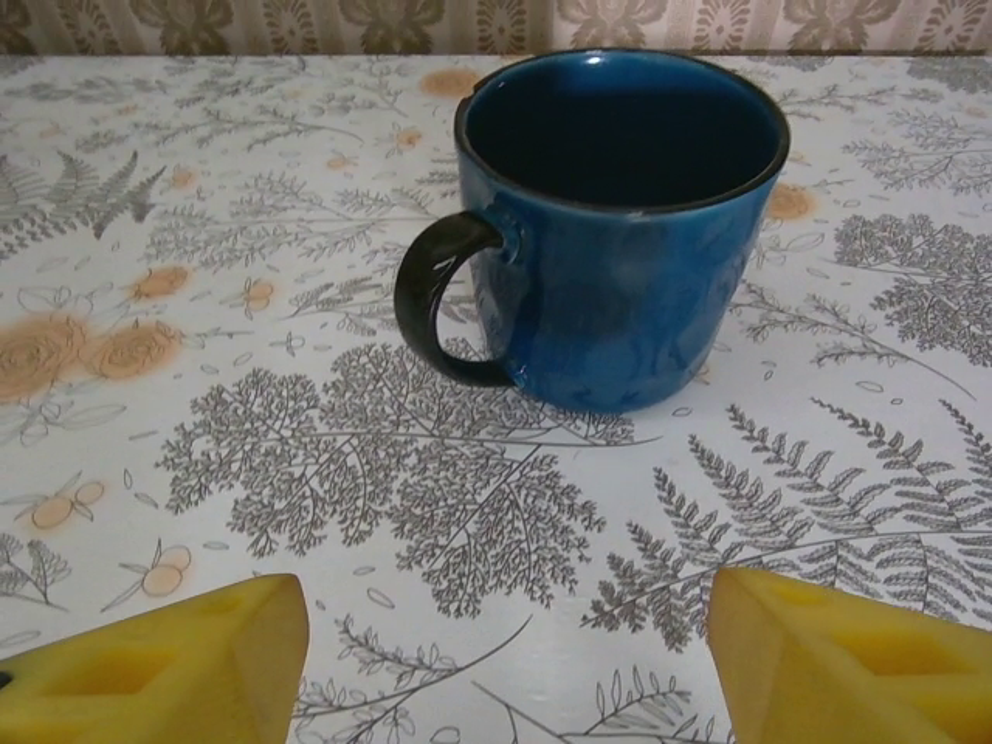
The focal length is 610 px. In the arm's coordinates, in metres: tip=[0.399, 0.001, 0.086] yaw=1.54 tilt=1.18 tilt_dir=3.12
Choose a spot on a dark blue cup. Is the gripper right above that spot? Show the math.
Dark blue cup: pixel (620, 217)
Where the gripper would land: (514, 717)
Gap right in the picture ≈ 0.028 m
Gap up in the picture ≈ 0.080 m
Picture right, in the arm's axes = (cos(yaw), sin(yaw)) = (cos(1.54), sin(1.54)) = (0.031, 1.000)
Picture up, in the arm's axes = (-sin(yaw), cos(yaw)) = (-1.000, 0.031)
Move = gap right × picture right + gap up × picture up = 0.028 × (0.031, 1.000) + 0.080 × (-1.000, 0.031) = (-0.079, 0.030) m
New position = tip + move = (0.399, 0.001) + (-0.079, 0.030) = (0.320, 0.031) m
Distance to move = √((-0.079)² + 0.030²) = 0.085 m
Lined up (within 0.02 m)? 0.085 ≥ 0.02, so no
